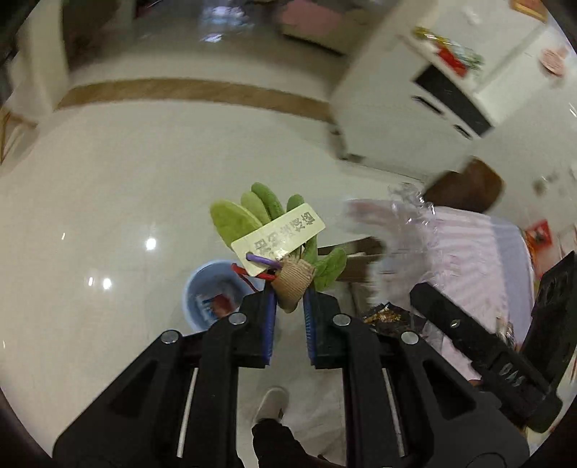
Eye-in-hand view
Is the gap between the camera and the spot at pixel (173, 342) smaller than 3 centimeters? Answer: no
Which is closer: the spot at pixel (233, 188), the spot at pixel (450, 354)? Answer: the spot at pixel (450, 354)
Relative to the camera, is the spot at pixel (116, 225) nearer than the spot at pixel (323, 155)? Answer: yes
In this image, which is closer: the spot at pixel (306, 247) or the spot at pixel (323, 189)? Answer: the spot at pixel (306, 247)
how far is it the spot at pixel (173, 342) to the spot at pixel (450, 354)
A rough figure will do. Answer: 36 centimeters
